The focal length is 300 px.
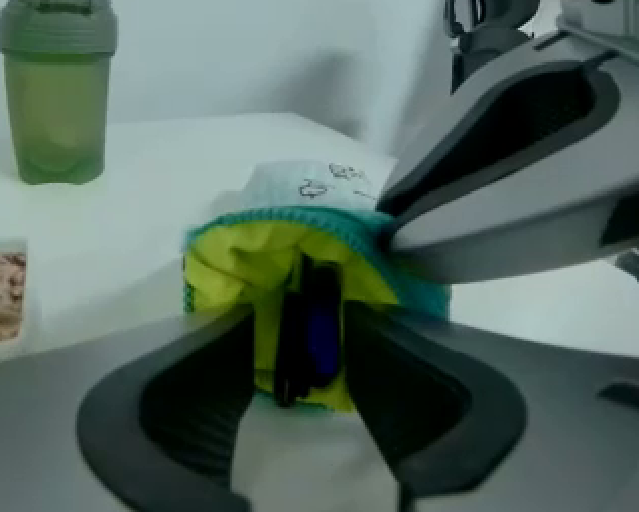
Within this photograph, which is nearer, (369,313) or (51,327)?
(369,313)

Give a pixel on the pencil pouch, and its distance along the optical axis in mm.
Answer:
(263,259), 112 mm

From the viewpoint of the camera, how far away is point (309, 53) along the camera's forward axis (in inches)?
22.37

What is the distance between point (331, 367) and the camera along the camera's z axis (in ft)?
0.374

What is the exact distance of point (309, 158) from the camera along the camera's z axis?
1.224 ft

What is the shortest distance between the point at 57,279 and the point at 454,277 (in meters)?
0.187

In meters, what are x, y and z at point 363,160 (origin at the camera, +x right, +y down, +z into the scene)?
(0.065, -0.134, 0.419)

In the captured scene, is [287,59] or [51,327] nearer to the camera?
[51,327]

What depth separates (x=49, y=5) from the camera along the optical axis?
0.098 metres

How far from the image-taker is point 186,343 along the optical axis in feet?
0.239

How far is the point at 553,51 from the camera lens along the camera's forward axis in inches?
3.31

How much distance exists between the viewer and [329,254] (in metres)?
0.101

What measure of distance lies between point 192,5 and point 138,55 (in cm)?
11.7

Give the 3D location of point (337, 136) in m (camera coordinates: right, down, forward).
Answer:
(0.033, -0.200, 0.487)

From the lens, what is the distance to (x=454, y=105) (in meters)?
0.109

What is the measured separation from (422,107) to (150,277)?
1451mm

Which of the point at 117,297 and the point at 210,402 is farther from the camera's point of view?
the point at 117,297

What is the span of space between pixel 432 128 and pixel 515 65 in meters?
0.043
